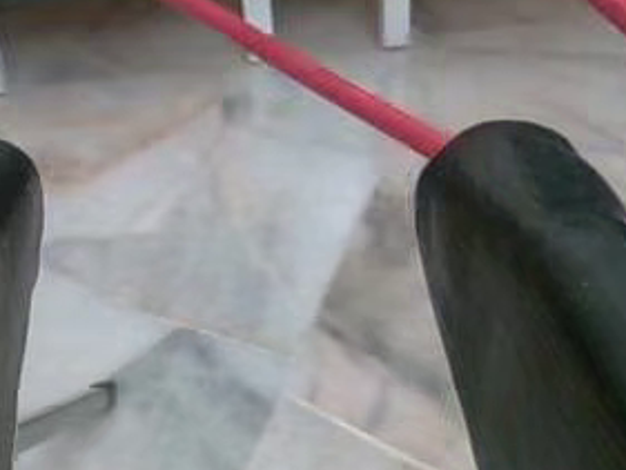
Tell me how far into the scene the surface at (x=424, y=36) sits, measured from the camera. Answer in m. It's about 1.292 metres away.
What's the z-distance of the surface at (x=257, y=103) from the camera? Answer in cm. The depth is 120.5 centimetres.
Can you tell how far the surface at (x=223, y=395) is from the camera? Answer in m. I'd say 0.908 metres.
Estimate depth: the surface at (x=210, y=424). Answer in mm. Approximately 887 millimetres.
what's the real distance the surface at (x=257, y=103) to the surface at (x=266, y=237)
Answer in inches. The distance is about 9.5 inches.
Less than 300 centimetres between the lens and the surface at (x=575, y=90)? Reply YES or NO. YES
